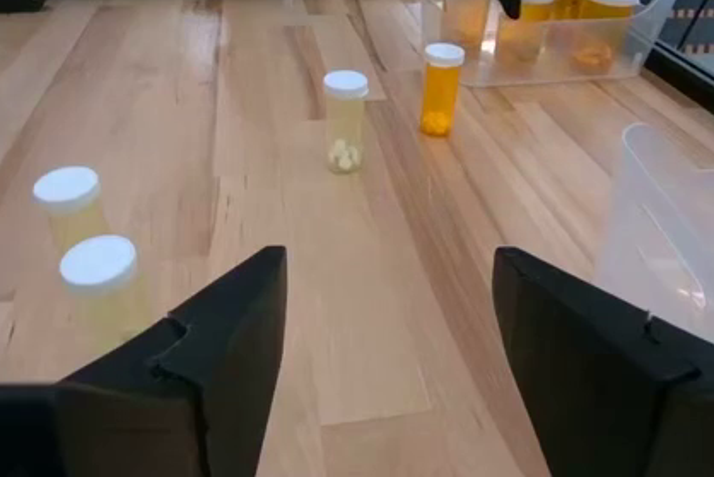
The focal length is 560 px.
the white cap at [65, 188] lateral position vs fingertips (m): 0.135 to the left
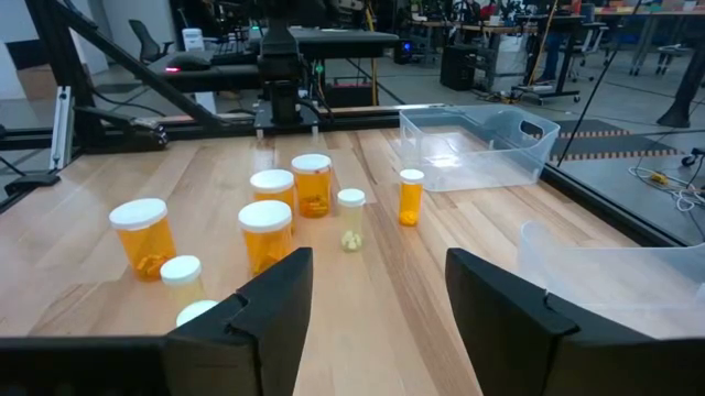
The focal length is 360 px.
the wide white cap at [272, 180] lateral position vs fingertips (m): 0.093 to the left
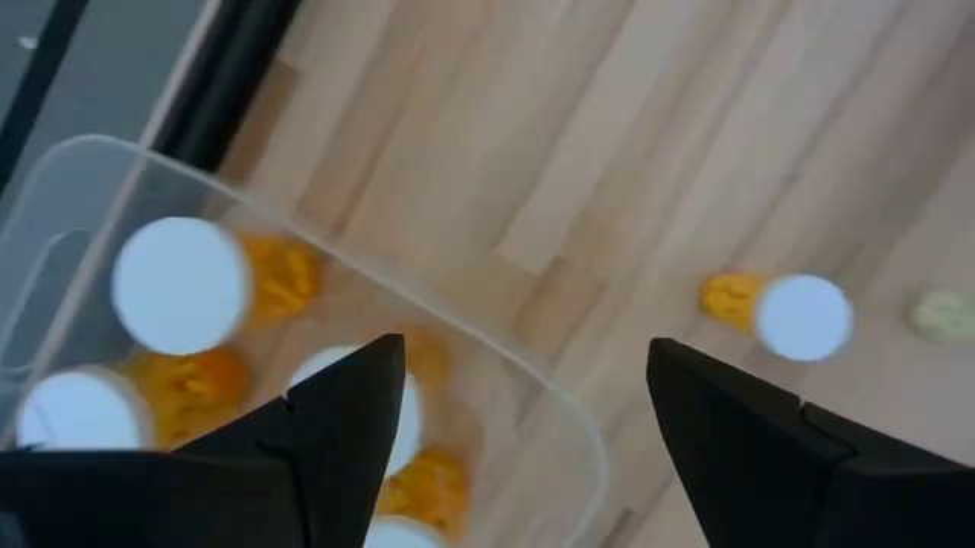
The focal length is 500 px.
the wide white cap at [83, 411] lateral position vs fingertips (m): 0.136 to the left
